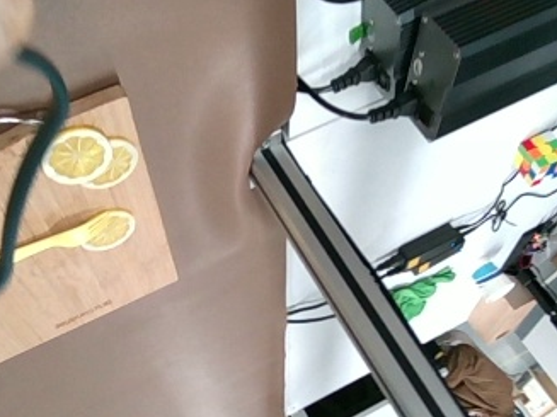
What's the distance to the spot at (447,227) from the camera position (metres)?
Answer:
1.187 m
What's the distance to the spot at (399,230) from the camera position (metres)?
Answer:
1.097 m
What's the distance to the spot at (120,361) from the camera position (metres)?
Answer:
0.922 m
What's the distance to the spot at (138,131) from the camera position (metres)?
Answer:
0.575 m
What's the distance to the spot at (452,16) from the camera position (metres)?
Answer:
0.560 m
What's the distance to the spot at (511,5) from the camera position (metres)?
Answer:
0.567 m
